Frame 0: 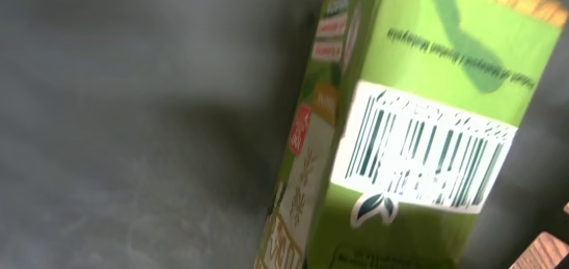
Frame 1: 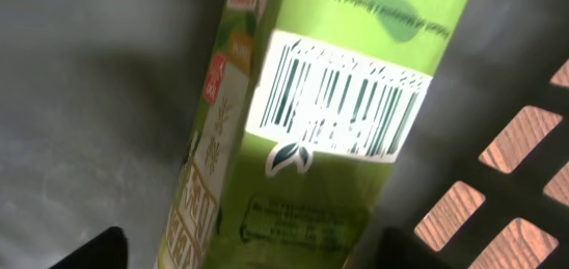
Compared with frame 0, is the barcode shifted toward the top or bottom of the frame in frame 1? Top
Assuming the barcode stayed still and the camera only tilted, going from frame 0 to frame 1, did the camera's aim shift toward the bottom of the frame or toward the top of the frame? Toward the bottom of the frame
